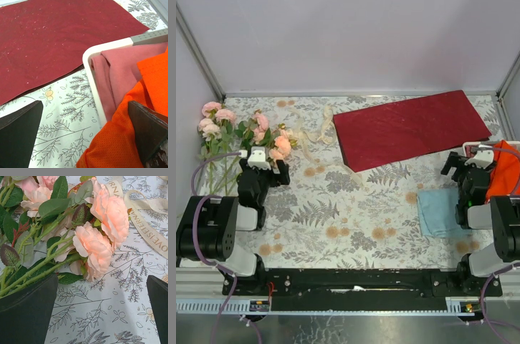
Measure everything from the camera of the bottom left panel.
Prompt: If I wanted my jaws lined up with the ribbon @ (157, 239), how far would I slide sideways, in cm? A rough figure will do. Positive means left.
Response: -9

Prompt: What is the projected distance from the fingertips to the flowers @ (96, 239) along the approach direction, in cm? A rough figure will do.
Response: 5

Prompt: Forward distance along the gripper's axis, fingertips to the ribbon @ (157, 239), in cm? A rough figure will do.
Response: 11

